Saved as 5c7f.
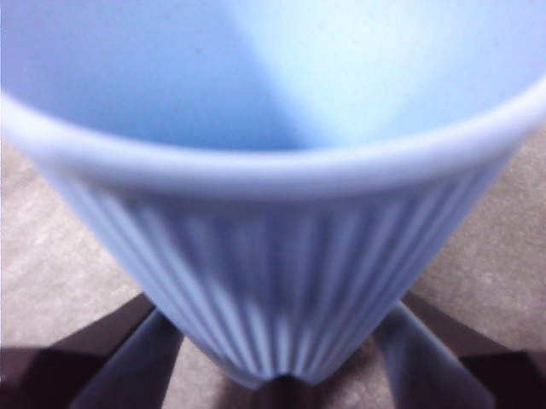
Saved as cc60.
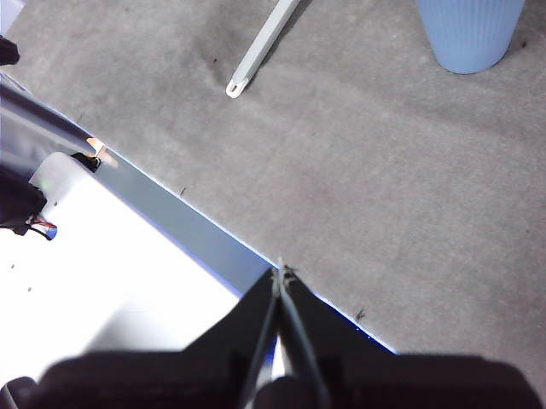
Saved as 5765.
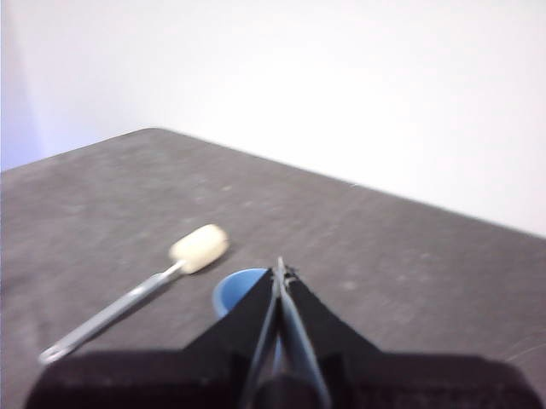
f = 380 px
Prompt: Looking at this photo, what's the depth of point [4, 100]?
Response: 1.350 m

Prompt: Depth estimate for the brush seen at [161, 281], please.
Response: 0.547 m

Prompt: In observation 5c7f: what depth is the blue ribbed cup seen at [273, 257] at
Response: 0.068 m

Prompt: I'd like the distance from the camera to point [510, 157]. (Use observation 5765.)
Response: 0.686 m

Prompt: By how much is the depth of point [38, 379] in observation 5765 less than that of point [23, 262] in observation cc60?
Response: 0.099 m

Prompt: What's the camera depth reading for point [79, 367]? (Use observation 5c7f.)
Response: 0.068 m

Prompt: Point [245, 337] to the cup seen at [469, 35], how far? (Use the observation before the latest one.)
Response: 0.263 m

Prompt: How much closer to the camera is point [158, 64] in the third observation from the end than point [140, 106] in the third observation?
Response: 1.030 m

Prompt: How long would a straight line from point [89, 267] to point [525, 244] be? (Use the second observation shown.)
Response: 0.443 m

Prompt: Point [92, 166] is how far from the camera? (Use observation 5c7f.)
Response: 0.068 m

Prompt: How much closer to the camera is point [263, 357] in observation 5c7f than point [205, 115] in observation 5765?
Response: 0.926 m

